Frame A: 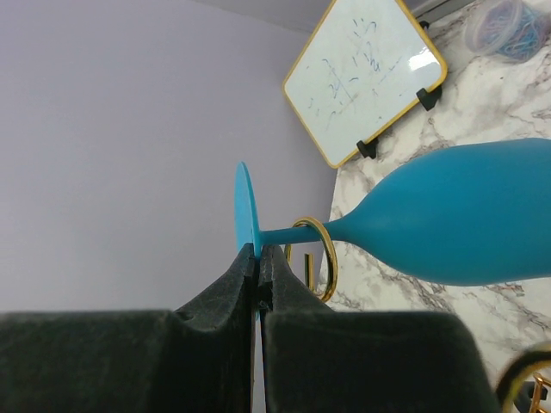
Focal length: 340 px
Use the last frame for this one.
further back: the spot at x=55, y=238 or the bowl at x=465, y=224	The spot at x=55, y=238
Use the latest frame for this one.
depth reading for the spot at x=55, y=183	0.598 meters
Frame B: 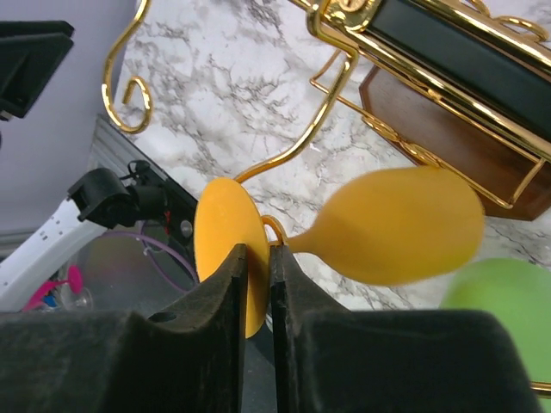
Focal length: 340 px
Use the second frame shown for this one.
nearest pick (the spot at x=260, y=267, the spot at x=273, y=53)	The spot at x=260, y=267
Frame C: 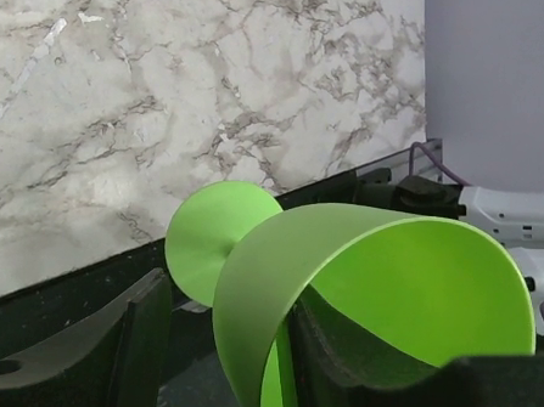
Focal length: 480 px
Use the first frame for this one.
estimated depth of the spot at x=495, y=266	0.159 meters
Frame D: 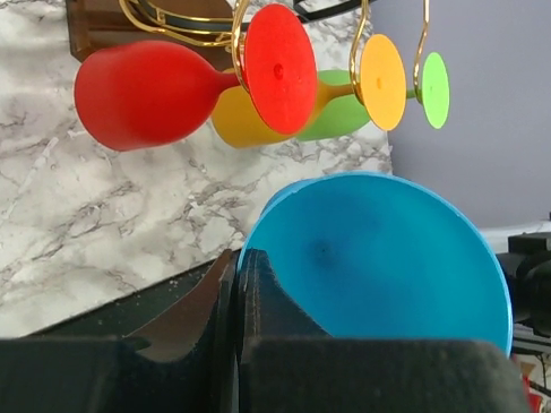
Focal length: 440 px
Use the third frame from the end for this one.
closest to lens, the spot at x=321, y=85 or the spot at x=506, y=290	The spot at x=506, y=290
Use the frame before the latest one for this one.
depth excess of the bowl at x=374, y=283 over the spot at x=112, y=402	0.110 meters
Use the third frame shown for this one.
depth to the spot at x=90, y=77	0.339 meters
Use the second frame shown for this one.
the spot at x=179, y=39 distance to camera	0.570 meters
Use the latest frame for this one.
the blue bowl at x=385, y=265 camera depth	0.178 meters
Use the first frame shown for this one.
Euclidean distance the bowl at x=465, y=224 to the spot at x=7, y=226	0.696 meters
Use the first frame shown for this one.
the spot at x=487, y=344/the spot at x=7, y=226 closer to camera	The spot at x=487, y=344
